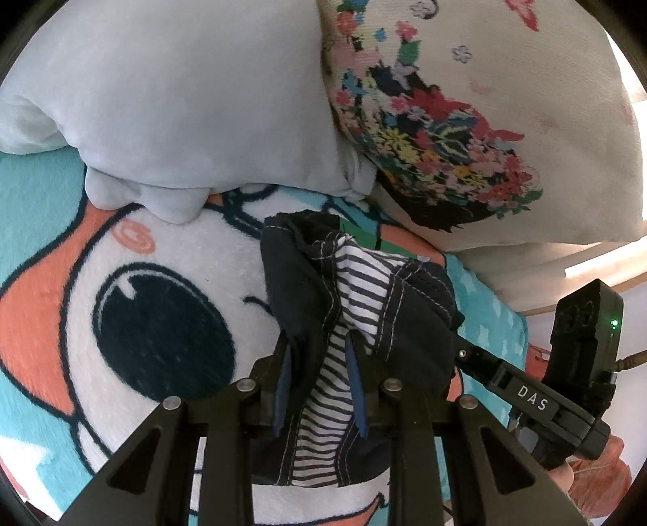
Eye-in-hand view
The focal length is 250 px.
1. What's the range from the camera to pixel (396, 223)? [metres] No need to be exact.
Pixel (396, 223) sits about 0.28 m away.
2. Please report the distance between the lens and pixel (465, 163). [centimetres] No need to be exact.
About 13 cm from the camera.
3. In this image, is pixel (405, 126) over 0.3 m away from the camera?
Nope.
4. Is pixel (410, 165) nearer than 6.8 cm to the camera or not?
Nope.
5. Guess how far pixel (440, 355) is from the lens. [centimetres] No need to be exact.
The depth is 12 cm.
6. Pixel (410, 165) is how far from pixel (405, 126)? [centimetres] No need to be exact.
About 3 cm apart.
